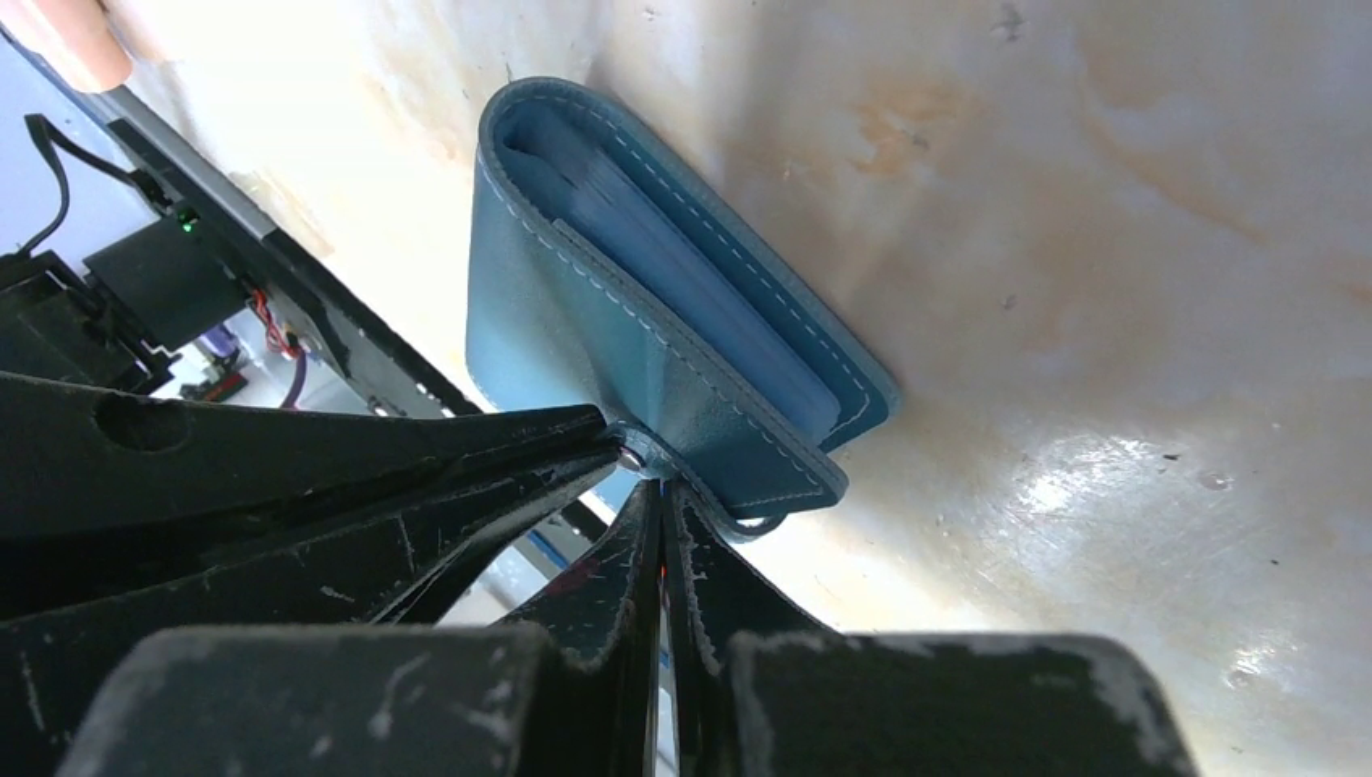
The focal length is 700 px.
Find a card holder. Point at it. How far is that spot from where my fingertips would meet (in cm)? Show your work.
Where the fingertips would meet: at (668, 490), depth ~ 14.9 cm
Card holder: at (644, 316), depth ~ 10.2 cm
Forward = object depth - fingertip depth = 10.2 - 14.9 = -4.7 cm
Right of the fingertips ~ -0.2 cm
Down from the fingertips ~ -3.2 cm
Distance = sqrt(forward**2 + right**2 + down**2) = sqrt((-4.7)**2 + (-0.2)**2 + (-3.2)**2) = 5.7 cm
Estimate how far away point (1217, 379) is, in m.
0.07
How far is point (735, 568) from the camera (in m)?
0.09
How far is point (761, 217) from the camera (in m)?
0.10
